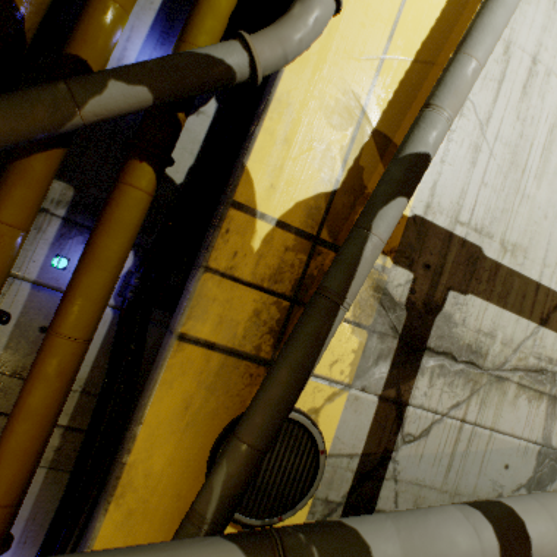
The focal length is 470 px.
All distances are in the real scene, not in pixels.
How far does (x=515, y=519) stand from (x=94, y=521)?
262 centimetres

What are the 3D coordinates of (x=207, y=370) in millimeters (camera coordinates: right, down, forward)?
(-441, 601, 3228)

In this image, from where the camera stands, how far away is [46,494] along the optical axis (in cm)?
343

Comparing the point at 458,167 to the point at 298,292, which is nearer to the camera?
the point at 298,292

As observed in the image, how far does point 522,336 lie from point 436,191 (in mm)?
1571

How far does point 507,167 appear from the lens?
3876mm

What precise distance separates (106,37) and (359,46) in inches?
68.0

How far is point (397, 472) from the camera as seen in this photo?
3644 mm

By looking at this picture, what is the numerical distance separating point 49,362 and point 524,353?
12.1 feet

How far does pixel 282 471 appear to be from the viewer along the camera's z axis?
3328 millimetres

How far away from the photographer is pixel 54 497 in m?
3.44

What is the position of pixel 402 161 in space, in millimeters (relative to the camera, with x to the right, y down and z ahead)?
(844, -788, 3052)

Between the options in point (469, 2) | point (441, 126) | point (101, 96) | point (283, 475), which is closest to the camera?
point (101, 96)

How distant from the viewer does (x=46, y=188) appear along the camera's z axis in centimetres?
306

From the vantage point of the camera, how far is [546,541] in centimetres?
257

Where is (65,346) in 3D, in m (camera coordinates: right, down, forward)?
(-1.23, 0.40, 3.04)

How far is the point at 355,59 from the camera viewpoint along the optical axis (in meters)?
3.45

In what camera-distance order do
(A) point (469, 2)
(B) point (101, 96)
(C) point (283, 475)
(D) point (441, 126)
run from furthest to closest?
(A) point (469, 2) > (C) point (283, 475) > (D) point (441, 126) > (B) point (101, 96)

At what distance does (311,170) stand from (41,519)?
296cm

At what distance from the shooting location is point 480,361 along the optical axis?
384 centimetres

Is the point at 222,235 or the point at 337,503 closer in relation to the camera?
the point at 222,235

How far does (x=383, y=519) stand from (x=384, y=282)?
66.1 inches

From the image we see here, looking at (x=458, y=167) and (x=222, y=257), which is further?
(x=458, y=167)
